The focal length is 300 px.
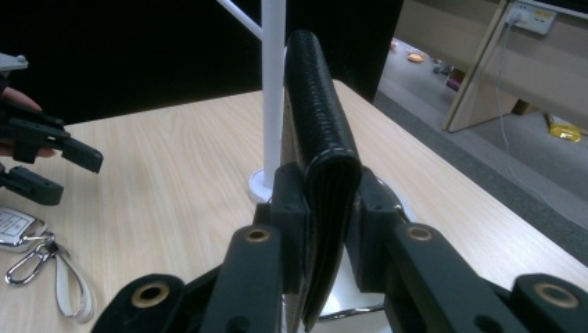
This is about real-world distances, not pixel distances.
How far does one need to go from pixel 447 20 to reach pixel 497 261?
1.571 meters

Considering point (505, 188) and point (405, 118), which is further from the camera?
point (405, 118)

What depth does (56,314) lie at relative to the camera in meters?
0.257

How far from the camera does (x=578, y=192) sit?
140.6 centimetres

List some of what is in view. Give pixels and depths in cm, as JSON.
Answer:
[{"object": "black wallet", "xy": [319, 131], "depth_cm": 8.3}]

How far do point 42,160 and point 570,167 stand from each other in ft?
6.904

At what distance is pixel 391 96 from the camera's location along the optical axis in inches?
77.35

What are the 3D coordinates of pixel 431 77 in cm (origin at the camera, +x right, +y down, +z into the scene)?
(102.4, -66.0, 222.2)

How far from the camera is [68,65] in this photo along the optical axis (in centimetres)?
71.6

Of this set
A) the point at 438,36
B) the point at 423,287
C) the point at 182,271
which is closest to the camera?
the point at 423,287

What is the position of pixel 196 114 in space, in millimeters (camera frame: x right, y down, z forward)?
(-162, -86, 502)

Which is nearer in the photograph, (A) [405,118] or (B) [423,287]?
(B) [423,287]

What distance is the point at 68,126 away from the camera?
45.0 cm

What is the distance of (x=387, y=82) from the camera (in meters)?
2.108

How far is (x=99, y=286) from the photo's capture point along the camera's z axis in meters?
0.278

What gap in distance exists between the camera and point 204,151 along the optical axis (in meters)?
0.432

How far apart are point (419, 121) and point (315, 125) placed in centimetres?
184.4

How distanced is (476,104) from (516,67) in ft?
1.110
